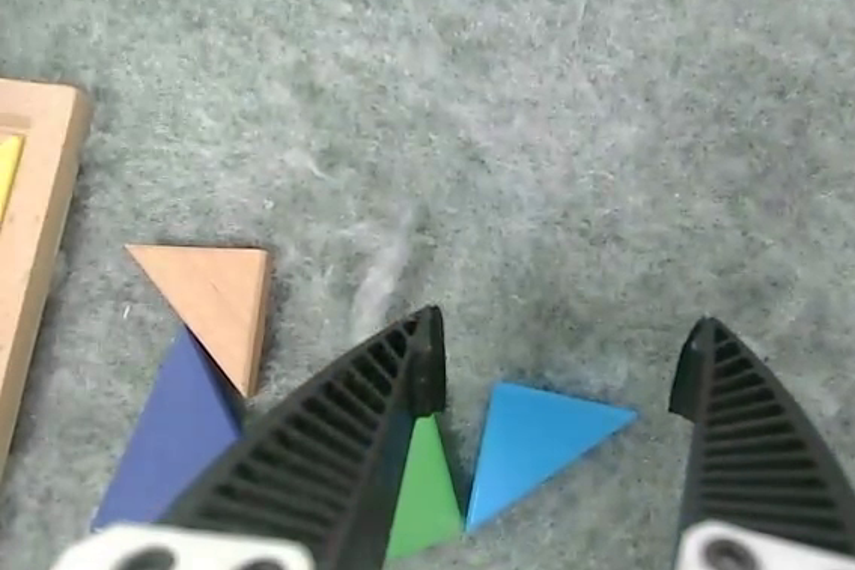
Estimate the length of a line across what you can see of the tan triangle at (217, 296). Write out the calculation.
Actual span ≈ 2.6 cm
Edges: (185, 322), (268, 258)
Span in the image = √((268 - 185)² + (322 - 258)²) = 105 px
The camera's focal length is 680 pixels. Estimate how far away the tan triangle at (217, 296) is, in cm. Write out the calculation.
Depth = focal length · actual span / span in the image = 680 · 2.6 / 105 = 16.8 cm
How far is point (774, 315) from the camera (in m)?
0.186
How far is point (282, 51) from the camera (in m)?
0.198
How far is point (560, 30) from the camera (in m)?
0.205
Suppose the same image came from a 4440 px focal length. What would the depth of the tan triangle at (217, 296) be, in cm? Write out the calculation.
Depth = focal length · actual span / span in the image = 4440 · 2.6 / 105 = 109.9 cm
